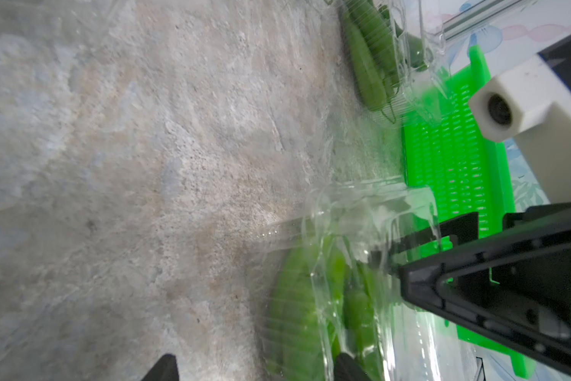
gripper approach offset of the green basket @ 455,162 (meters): 0.243
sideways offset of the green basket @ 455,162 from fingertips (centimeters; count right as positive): 24.1
